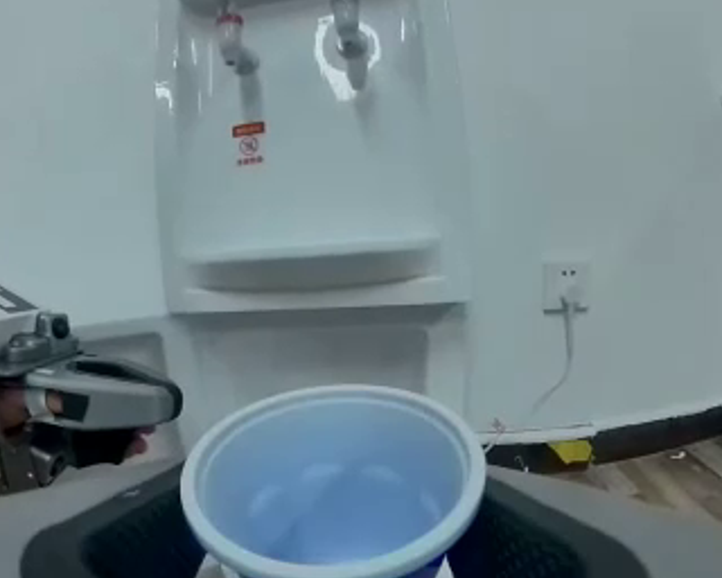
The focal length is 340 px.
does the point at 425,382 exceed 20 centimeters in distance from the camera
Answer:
Yes
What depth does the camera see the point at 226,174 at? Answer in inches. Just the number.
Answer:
12.7
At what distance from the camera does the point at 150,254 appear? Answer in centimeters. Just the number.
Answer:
35.6
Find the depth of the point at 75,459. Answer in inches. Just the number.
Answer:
7.7
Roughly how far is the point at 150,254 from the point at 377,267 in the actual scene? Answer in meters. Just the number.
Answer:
0.275
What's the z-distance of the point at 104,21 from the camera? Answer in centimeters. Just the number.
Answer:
46.0
